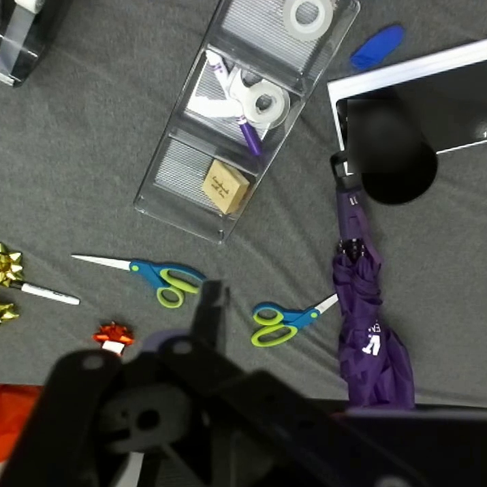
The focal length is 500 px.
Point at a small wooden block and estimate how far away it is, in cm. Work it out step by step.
Pixel: (227, 184)
Opposite edges: (205, 179), (243, 197)
Size in the image = sqrt((243 - 205)^2 + (197 - 179)^2) = 42 px
Real size: about 5.3 cm
Distance = focal length * real size / size in the image = 500 * 5.3 / 42 = 63.1 cm
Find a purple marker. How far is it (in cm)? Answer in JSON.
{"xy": [214, 60], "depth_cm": 57.7}
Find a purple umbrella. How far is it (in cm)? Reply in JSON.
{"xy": [372, 351], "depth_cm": 77.6}
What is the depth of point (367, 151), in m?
0.566
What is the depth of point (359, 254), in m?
0.710
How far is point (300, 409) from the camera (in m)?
0.089
